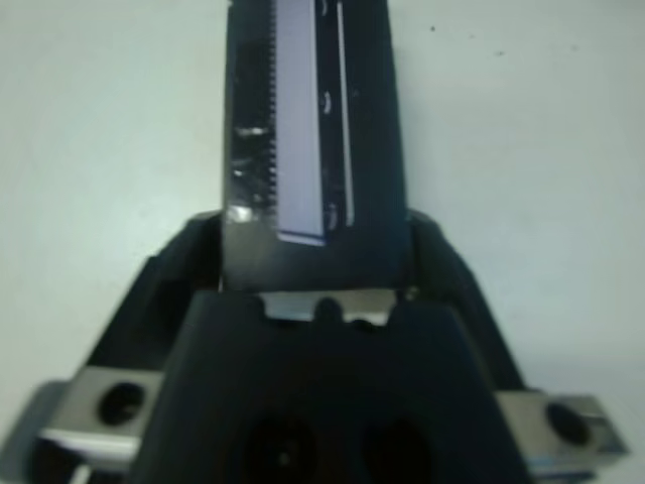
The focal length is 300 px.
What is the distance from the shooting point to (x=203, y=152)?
4.66 inches

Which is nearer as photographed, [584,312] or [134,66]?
[584,312]

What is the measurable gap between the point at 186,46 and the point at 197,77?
0.055 ft

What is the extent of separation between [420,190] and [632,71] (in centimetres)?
11.6

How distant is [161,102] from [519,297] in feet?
0.517

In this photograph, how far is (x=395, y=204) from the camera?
3.53 inches

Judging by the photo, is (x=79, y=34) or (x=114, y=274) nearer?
(x=114, y=274)

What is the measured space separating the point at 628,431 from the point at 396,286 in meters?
0.100

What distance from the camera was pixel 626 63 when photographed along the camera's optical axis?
0.124 metres

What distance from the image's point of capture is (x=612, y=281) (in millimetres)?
104

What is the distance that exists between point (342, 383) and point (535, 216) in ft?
0.352

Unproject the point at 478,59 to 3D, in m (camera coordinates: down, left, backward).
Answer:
(-0.078, -0.072, -0.125)

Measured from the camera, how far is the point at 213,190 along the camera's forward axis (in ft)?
0.377

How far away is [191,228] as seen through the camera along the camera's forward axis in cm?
9.0

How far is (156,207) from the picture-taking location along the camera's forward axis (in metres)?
0.114

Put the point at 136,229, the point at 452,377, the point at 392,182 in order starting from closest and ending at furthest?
1. the point at 452,377
2. the point at 392,182
3. the point at 136,229

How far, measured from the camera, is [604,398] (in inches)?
3.79

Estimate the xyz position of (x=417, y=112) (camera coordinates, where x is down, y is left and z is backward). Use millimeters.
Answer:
(-53, -45, -120)

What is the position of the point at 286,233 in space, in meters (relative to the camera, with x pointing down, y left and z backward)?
(-0.003, 0.006, -0.088)

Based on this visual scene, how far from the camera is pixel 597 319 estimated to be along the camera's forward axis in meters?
0.102

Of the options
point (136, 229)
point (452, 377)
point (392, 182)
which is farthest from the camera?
point (136, 229)

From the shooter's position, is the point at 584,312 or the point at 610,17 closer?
the point at 584,312

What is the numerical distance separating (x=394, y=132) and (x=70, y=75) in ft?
0.465
